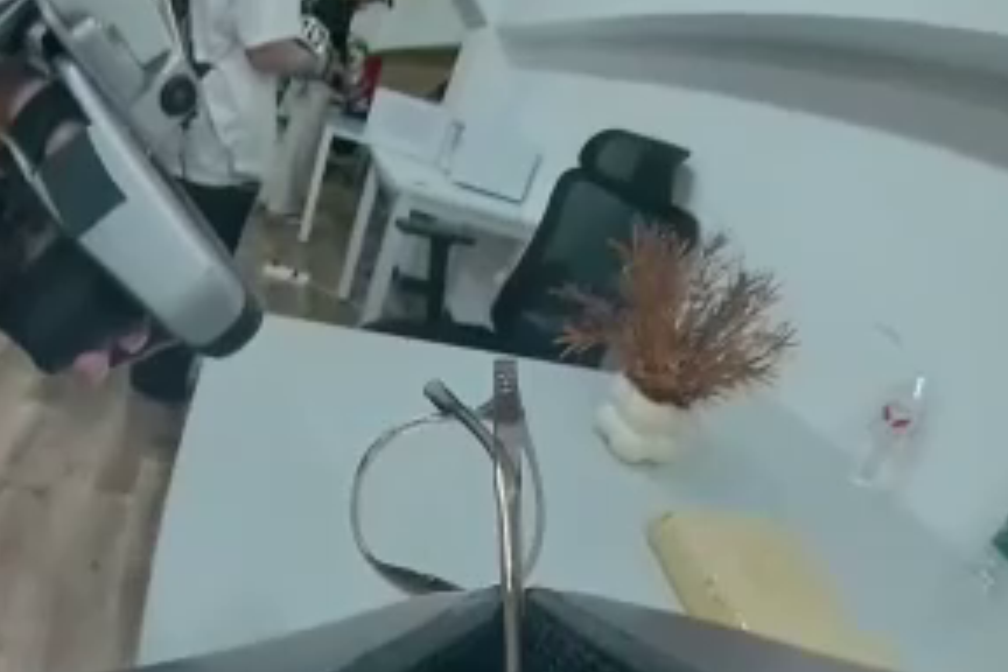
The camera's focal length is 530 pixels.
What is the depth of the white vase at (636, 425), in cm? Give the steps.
Physical size ≈ 10.4 cm
Edges: (600, 406), (680, 448)
Size in pixels = sqrt((680 - 600)^2 + (448 - 406)^2) = 90 px
Depth = focal length * physical size / size in pixels = 530 * 10.4 / 90 = 61.2 cm
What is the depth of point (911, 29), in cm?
70.2
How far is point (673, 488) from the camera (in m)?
0.569
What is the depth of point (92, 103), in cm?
12.5
